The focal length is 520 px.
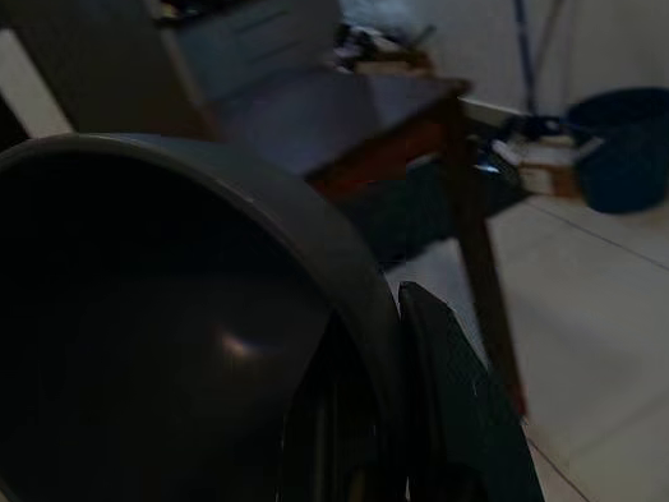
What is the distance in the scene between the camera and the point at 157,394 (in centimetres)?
13.6

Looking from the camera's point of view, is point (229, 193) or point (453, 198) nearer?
point (229, 193)

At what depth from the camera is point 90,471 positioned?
120 millimetres

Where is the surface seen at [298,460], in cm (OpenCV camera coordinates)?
(-0.5, 2.7, 6.6)

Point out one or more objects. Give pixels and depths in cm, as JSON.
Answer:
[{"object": "black bowl", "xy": [134, 331], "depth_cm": 13.5}]

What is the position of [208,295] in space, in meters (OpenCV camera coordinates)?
(-0.035, 0.012, 0.141)

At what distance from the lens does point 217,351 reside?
14.3 cm

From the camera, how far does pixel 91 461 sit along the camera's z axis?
12.1 centimetres

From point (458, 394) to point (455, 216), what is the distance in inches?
27.32

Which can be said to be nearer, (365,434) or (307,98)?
(365,434)

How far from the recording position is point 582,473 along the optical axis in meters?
0.887

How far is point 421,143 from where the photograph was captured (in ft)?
2.089

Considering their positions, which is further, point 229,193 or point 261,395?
point 261,395

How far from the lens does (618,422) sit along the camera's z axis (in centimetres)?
92.8

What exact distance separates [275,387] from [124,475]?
0.042 meters

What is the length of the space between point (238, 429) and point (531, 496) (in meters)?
0.091

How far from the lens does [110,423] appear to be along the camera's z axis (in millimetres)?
127

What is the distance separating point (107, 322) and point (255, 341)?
0.039 meters
